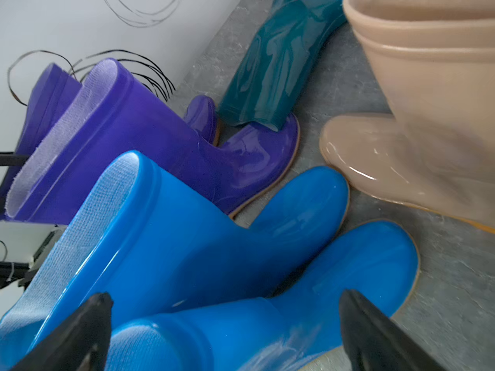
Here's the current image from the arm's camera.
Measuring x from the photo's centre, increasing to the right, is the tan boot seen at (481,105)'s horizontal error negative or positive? positive
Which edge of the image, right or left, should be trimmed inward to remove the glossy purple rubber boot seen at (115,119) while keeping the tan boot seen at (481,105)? left
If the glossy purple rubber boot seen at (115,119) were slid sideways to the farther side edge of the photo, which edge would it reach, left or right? right
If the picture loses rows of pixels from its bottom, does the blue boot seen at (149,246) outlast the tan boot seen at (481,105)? no
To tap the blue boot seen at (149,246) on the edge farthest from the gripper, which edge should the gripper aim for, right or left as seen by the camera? left
